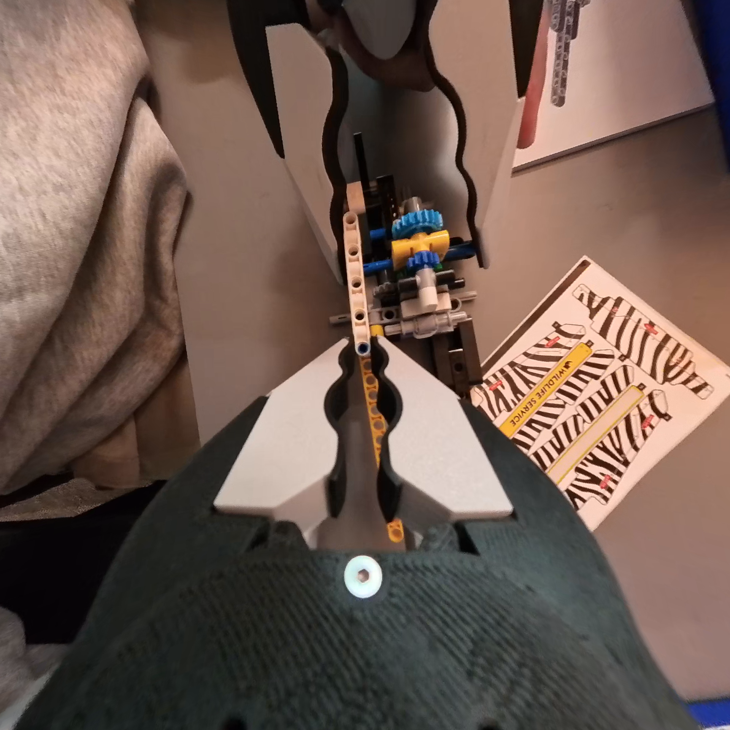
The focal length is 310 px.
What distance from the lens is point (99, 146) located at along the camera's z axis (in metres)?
0.15

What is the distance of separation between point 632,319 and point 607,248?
0.04m

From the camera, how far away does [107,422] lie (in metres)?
0.21

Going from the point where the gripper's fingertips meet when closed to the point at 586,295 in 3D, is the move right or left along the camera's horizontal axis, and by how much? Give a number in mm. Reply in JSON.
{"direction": "right", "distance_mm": 127}

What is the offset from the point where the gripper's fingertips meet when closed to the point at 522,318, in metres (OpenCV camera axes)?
(0.093, -0.013, 0.027)

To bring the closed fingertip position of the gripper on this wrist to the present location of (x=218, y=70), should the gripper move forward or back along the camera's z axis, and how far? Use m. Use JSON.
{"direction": "forward", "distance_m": 0.050}

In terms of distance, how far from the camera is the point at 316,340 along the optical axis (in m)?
0.19

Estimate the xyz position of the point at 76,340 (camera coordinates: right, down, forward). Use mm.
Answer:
(-154, -13, 164)

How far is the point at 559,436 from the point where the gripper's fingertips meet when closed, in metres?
0.13

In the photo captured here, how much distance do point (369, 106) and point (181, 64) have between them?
0.13 meters

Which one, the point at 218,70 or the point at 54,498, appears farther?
the point at 54,498

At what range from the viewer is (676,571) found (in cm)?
16.6

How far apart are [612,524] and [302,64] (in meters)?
0.26

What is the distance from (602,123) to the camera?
17.5 cm

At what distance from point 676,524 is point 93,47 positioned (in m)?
0.41

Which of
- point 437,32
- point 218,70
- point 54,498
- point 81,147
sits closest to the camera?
point 437,32

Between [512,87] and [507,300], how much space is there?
9.9cm

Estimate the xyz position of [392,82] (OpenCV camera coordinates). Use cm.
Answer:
(1.4, -14.4, 15.6)

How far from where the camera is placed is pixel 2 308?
0.12 m

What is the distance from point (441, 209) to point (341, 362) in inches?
5.14

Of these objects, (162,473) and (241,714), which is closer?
(241,714)

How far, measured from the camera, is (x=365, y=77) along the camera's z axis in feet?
0.63

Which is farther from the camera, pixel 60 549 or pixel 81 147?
pixel 60 549

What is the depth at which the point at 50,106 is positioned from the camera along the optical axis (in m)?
0.14

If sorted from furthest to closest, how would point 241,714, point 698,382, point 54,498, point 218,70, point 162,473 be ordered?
1. point 54,498
2. point 162,473
3. point 218,70
4. point 698,382
5. point 241,714

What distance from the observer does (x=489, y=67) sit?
107 millimetres

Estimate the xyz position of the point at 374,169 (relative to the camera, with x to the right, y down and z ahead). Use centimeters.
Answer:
(0.6, -12.2, 19.1)
